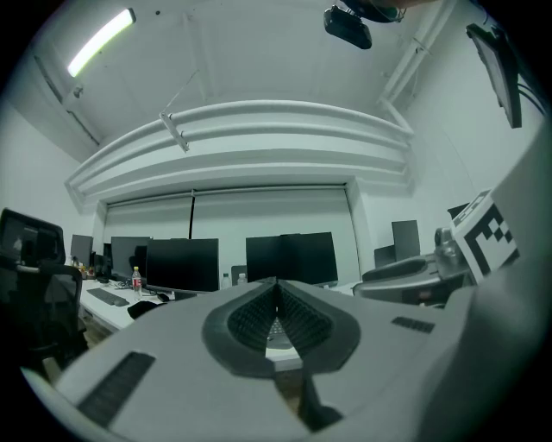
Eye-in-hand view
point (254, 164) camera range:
121.1 cm
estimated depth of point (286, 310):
8.7 cm
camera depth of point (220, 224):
122.5 cm
